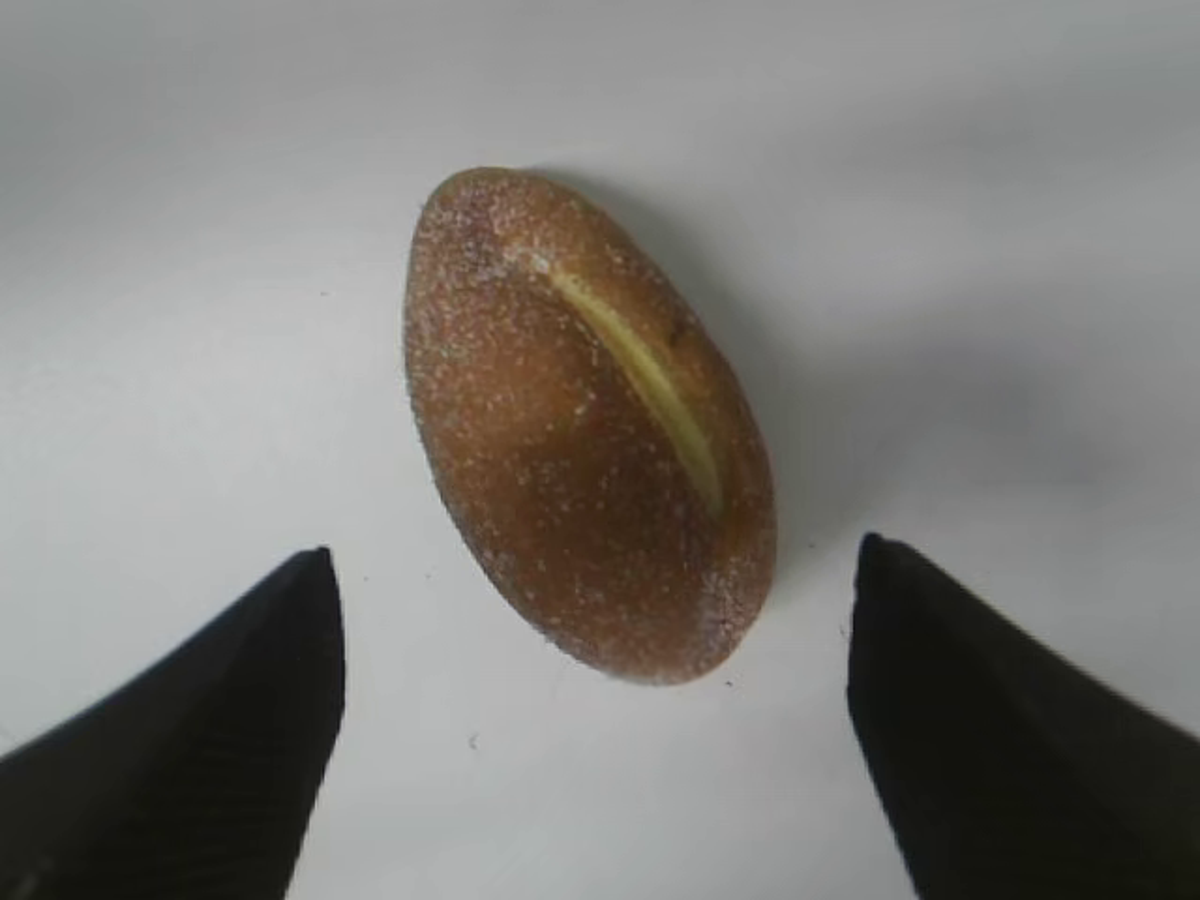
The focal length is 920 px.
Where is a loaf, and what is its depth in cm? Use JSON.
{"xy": [587, 422], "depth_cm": 16.3}
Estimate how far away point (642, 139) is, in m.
0.215
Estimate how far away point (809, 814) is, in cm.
23.5
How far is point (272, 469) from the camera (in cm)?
22.4
